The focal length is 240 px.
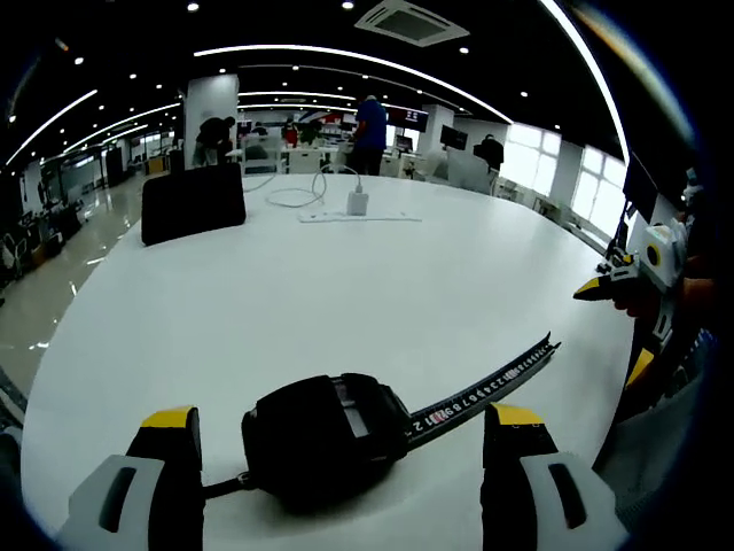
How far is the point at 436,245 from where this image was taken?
449 mm

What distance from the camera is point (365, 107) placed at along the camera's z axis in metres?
2.389

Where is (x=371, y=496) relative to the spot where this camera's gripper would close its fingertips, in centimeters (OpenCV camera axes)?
(0.8, 7.4, 0.1)

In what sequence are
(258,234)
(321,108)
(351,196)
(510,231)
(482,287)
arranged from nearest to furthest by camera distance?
(482,287) < (258,234) < (351,196) < (510,231) < (321,108)

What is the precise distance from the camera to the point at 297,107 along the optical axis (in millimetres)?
4878

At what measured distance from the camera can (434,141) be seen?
5024mm

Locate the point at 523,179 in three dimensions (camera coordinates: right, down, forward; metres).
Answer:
(3.820, -2.493, 4.087)

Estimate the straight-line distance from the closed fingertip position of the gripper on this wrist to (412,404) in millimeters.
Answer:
83

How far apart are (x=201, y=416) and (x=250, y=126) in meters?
6.491

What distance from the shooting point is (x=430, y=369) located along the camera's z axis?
0.209m

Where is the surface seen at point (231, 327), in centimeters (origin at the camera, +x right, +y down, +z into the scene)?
(-12.5, 3.8, 22.5)

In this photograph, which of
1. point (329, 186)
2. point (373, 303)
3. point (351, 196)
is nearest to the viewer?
point (373, 303)

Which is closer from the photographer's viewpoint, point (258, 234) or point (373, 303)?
point (373, 303)

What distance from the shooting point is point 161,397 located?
0.477 ft

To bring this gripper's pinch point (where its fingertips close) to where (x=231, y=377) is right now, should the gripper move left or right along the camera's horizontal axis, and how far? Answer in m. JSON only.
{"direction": "left", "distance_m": 0.108}

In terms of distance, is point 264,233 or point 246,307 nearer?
point 246,307

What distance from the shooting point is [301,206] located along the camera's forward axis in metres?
0.561

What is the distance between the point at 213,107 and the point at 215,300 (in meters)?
5.787

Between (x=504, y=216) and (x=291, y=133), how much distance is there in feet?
11.543

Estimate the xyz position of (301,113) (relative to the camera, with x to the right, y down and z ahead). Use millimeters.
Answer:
(-1353, -4570, 4979)

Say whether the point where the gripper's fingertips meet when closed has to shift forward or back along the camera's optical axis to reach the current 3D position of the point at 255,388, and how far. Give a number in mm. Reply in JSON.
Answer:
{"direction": "forward", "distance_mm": 60}

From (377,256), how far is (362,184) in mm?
594

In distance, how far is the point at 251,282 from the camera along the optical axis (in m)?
0.289

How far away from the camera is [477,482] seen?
11.9 cm

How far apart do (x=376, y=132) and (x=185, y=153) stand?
4221mm

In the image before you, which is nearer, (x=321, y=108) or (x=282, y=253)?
(x=282, y=253)

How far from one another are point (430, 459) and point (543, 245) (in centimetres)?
79.0
